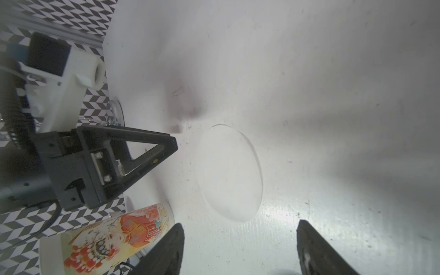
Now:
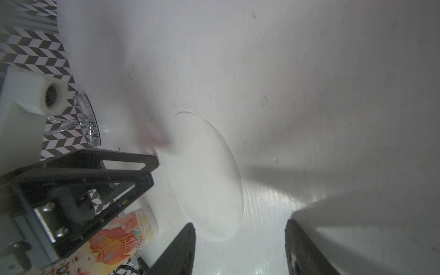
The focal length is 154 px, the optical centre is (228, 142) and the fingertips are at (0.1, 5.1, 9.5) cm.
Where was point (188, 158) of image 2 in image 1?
[219, 158]
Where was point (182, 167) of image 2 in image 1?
[212, 165]
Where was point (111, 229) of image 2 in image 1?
[137, 216]
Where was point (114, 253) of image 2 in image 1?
[139, 238]
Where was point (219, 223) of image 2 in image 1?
[239, 211]
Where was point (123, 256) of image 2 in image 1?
[145, 241]
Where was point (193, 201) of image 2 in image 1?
[217, 193]
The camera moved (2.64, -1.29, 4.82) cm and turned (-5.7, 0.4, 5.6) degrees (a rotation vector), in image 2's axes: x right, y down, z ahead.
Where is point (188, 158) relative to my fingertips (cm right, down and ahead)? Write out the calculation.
Same point in image 1: (219, 158)
Lens distortion: small
With the camera's turn undone = (219, 158) rotated by (5.7, -0.4, -5.6) degrees = (219, 143)
Shift in x = 219 - 188 = 31 px
Pixels from centre = 219 - 228 = -9 px
Depth = (focal length * move right - pixels from centre * move ahead) / shift = (154 * 2.64 - (-9) * 4.82) / 31 = (406.56 - (-43.38)) / 31 = 449.94 / 31 = 14.5 cm
Right of the camera = (x - centre x) * depth / focal length = (188 - 228) * 14.5 / 154 = -3.8 cm
Down from the camera = (y - centre y) * depth / focal length = (158 - 142) * 14.5 / 154 = 1.5 cm
From the fingertips = (right, down, depth) - fingertips = (-3.8, 1.5, 14.5) - (0.1, 5.1, 9.5) = (-3.9, -3.6, 5.0) cm
If I closed now, would that point be between the fingertips? no
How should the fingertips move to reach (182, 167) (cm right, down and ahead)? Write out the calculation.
Same point in image 1: (212, 165)
Lens distortion: small
With the camera's turn undone = (212, 165) rotated by (5.7, -0.4, -5.6) degrees = (213, 151)
Shift in x = 213 - 182 = 31 px
Pixels from centre = 213 - 228 = -15 px
Depth = (focal length * move right - pixels from centre * move ahead) / shift = (154 * 2.64 - (-15) * 4.82) / 31 = (406.56 - (-72.3)) / 31 = 478.86 / 31 = 15.4 cm
Right of the camera ≈ -4.7 cm
Down from the camera ≈ 2.3 cm
From the fingertips = (right, down, depth) - fingertips = (-4.7, 2.3, 15.4) - (0.1, 5.1, 9.5) = (-4.8, -2.8, 5.9) cm
If I closed now, would that point be between the fingertips? no
